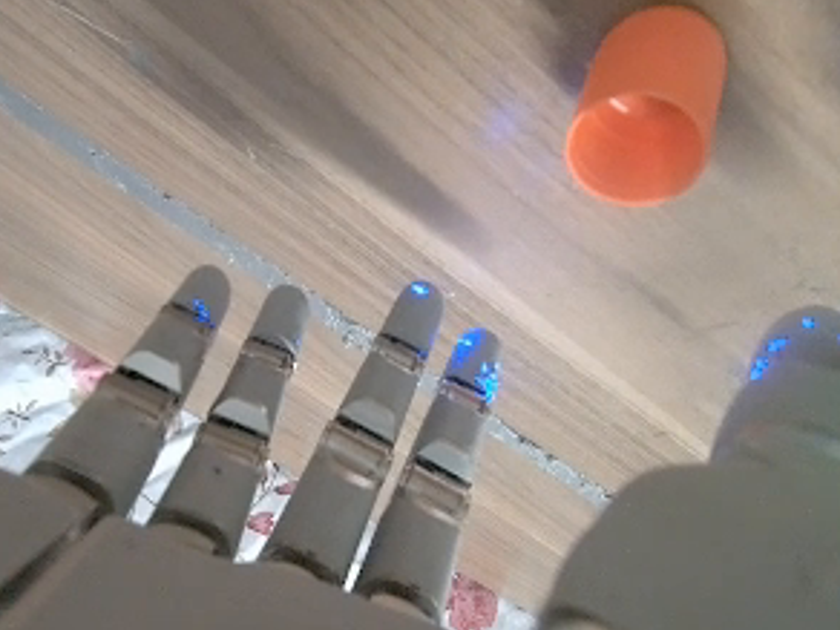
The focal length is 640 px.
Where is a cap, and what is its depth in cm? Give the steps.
Pixel: (640, 133)
Edge pixels: (584, 83), (713, 126)
Size in pixels = √((713 - 584)² + (126 - 83)²) = 136 px
Actual size ≈ 2.5 cm
Distance = focal length · actual size / size in pixels = 640 · 2.5 / 136 = 11.8 cm
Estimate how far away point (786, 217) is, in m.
0.157
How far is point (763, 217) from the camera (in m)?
0.160
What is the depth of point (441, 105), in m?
0.170
